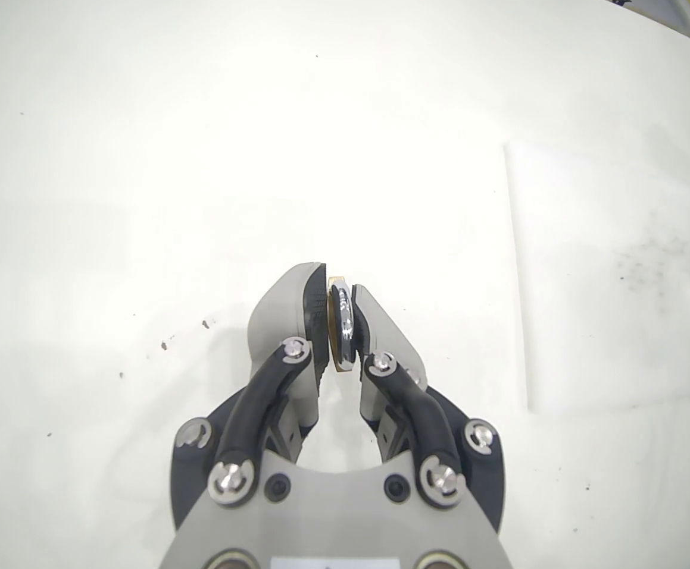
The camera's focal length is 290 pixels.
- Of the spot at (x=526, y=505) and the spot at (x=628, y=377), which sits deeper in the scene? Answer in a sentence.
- Between the spot at (x=526, y=505) and the spot at (x=628, y=377), the greater distance from the camera belongs to the spot at (x=628, y=377).
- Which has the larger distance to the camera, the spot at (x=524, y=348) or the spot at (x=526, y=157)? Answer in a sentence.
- Checking the spot at (x=524, y=348) against the spot at (x=526, y=157), the farther from the camera turns out to be the spot at (x=526, y=157).
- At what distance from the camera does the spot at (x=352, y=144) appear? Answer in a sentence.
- From the viewpoint of this photo, the spot at (x=352, y=144) is 7.9 inches away.
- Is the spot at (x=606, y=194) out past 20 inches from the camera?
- No.
